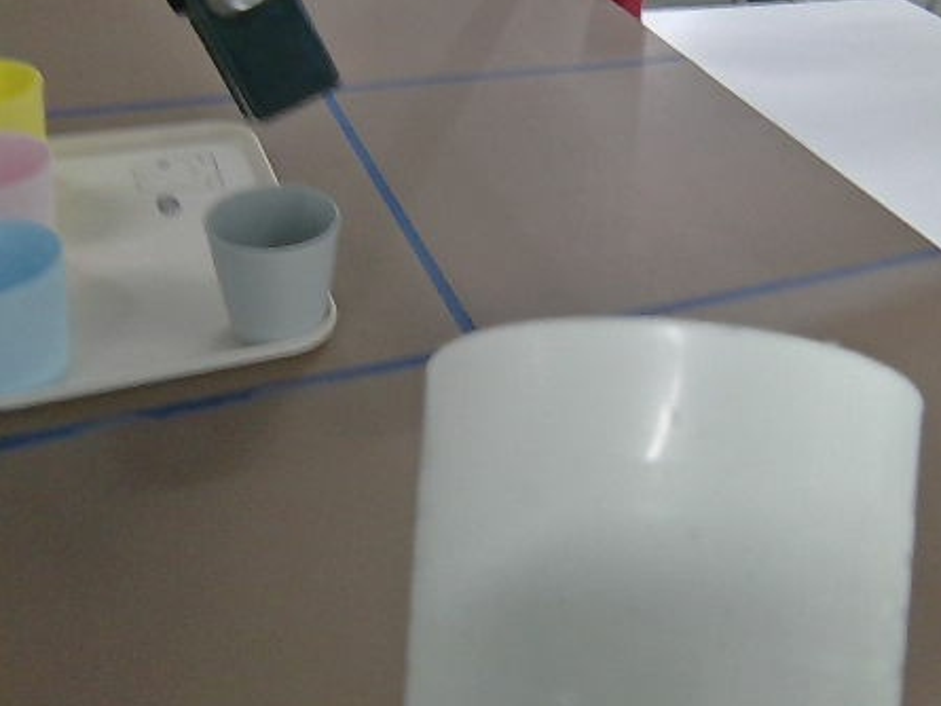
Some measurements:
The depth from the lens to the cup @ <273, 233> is 61.4 centimetres.
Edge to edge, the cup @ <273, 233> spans 6.9 centimetres.
